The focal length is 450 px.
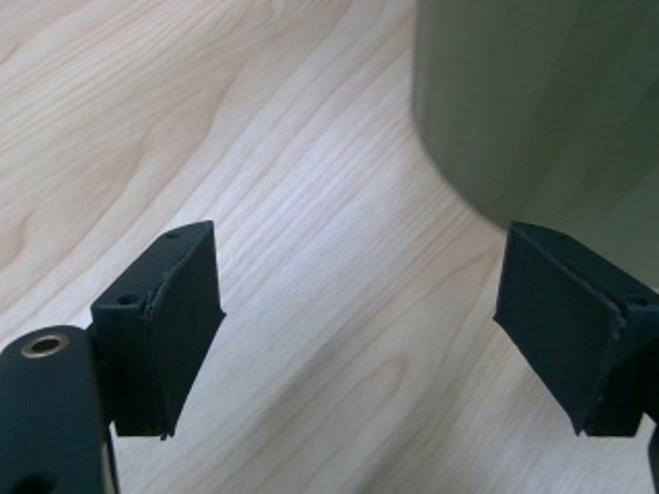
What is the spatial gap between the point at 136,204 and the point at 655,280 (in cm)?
17.3

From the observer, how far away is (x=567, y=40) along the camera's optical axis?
95mm

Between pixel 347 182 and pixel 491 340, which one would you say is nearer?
pixel 491 340

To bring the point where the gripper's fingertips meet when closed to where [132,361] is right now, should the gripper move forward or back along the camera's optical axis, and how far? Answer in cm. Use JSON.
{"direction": "back", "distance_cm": 4.4}

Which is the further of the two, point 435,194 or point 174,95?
point 174,95

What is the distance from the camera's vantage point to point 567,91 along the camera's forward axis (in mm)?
102

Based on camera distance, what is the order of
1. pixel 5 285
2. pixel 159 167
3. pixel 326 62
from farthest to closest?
1. pixel 326 62
2. pixel 159 167
3. pixel 5 285

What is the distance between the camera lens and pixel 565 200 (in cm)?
12.6

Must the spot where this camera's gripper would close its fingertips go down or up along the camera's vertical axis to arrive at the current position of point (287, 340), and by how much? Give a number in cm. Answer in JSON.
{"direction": "down", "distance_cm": 2.2}

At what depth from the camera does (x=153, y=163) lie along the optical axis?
169 millimetres

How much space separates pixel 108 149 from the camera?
17.4 cm

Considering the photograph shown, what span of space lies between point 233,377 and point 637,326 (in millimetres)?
100

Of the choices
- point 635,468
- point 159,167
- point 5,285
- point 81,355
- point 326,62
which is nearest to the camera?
point 81,355

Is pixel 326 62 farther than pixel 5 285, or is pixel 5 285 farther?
pixel 326 62

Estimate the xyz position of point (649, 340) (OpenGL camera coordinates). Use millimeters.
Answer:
(48, -14, -67)

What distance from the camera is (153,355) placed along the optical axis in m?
0.068

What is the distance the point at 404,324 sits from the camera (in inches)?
5.37

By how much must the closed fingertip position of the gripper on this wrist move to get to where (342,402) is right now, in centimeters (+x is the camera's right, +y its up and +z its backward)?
(-0.5, -3.7, -1.3)

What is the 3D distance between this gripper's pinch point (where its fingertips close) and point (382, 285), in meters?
0.032

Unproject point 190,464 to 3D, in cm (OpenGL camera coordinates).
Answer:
(-3.7, -5.8, -11.8)

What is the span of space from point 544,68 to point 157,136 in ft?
0.456

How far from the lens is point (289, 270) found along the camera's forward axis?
0.479 ft

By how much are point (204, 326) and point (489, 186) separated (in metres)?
0.101

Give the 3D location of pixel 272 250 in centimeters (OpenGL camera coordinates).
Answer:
(-1.9, -0.1, -15.0)

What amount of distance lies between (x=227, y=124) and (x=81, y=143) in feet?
0.192

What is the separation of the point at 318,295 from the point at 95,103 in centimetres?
13.1

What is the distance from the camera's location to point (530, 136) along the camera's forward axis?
0.119 meters
